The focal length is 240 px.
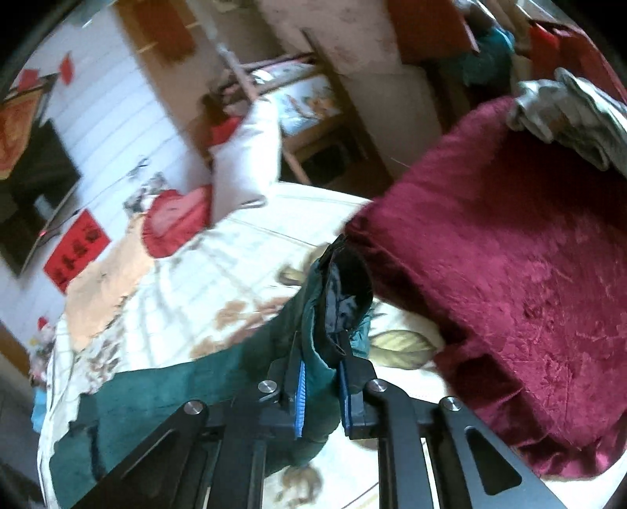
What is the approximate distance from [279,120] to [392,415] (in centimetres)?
87.0

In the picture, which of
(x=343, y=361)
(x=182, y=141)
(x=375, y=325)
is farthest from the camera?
(x=182, y=141)

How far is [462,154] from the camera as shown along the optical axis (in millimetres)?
256

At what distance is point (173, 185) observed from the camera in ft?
3.196

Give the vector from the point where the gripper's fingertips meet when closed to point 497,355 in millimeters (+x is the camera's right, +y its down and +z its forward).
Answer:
(132, 20, 4)

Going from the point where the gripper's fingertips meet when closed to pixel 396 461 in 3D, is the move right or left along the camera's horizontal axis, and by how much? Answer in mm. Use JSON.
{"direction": "right", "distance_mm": 19}

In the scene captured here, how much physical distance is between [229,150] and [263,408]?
78.6 centimetres

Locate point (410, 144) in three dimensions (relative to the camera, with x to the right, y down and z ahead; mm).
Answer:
(401, -565, 853)

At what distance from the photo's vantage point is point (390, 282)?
245 mm

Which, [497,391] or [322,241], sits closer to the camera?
[497,391]

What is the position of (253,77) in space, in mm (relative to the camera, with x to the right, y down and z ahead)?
(-204, -659, 570)

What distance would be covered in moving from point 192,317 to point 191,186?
94.4 cm

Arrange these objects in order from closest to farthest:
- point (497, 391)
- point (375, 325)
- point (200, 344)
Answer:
point (497, 391), point (375, 325), point (200, 344)

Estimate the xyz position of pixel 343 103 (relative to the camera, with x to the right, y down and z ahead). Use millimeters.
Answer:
(108, -675, 757)

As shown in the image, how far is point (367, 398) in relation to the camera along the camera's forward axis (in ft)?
0.240

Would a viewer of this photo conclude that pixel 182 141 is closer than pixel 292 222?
No

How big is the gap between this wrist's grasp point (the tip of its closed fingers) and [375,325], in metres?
0.110

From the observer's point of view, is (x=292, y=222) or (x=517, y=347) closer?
(x=517, y=347)

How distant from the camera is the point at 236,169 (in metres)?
0.608

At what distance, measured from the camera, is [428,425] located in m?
0.062

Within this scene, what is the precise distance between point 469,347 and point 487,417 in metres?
0.057

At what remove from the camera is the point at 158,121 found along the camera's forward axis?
788 millimetres

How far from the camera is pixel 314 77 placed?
65.8 cm

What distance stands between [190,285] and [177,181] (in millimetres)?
851

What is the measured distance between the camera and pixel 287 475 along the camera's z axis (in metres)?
0.149

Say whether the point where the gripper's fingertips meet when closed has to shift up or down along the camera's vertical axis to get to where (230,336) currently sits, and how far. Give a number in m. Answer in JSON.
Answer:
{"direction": "down", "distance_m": 0.039}

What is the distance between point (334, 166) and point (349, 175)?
0.254 feet
